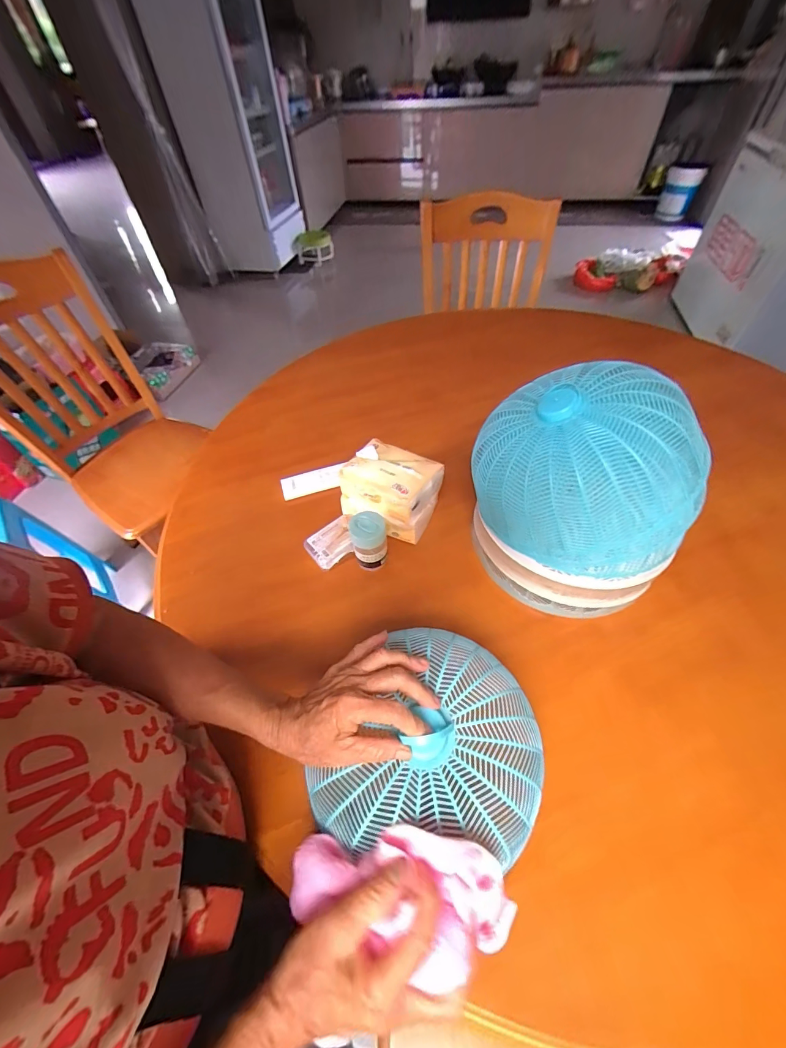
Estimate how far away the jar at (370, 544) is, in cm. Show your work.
Edge pixels: (364, 511), (375, 568)
Real span ≈ 8.1 cm
Span in pixels = √((375 − 364)² + (568 − 511)²) = 58 px
Focal length ≈ 390 px
Depth = focal length × real span / span in pixels = 390 × 8.1 / 58 = 54.5 cm
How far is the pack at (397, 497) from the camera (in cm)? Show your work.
Edge pixels: (340, 470), (435, 506)
Real span ≈ 15.2 cm
Span in pixels = √((435 − 340)² + (506 − 470)²) = 102 px
Depth = focal length × real span / span in pixels = 390 × 15.2 / 102 = 58.1 cm
